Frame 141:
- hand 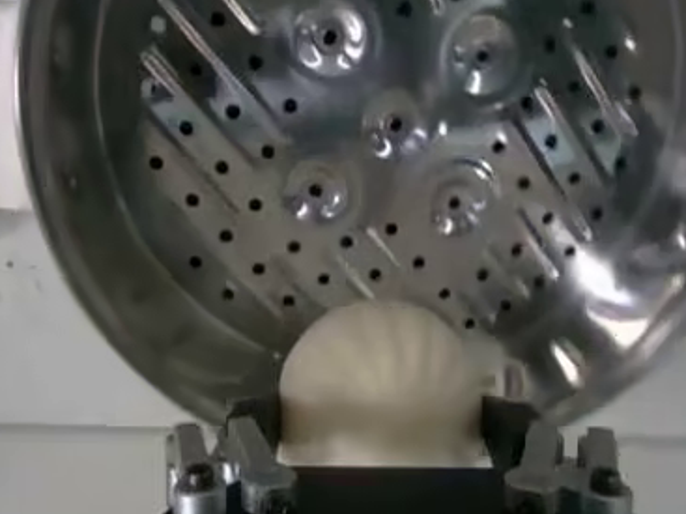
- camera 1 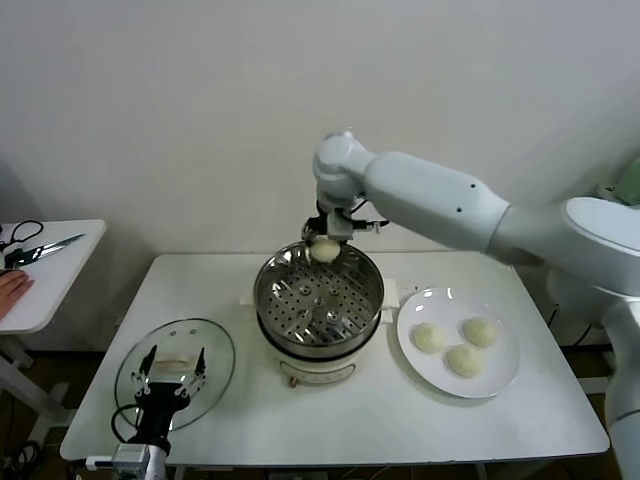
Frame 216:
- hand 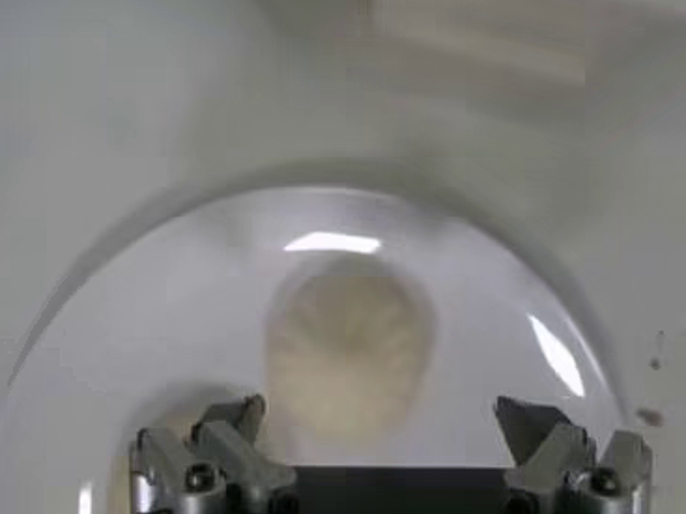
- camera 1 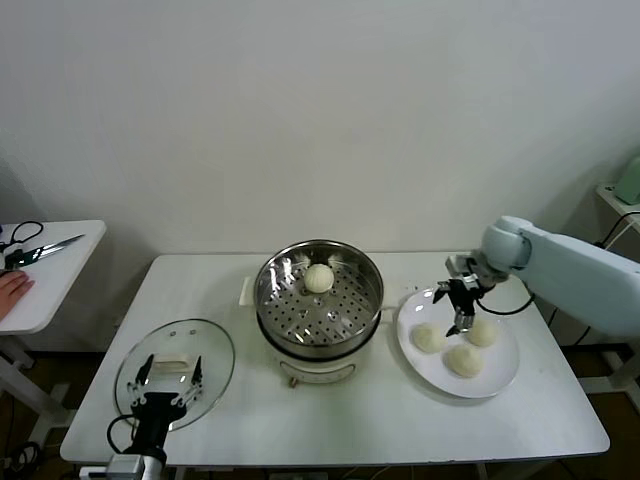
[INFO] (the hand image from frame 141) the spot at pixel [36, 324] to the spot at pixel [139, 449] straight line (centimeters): 12.5
